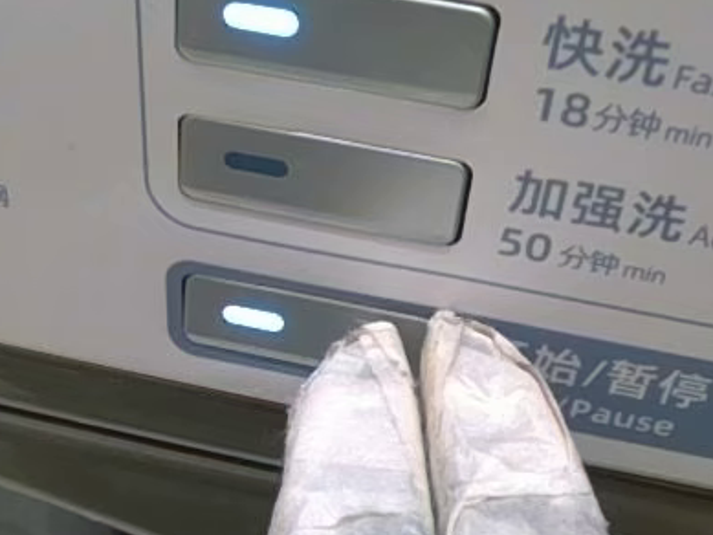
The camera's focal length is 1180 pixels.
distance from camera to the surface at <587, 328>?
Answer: 13.0 cm
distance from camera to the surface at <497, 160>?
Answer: 12.1 cm
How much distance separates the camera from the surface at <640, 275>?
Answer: 12.6 cm
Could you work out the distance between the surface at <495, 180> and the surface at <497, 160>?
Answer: 0.2 cm
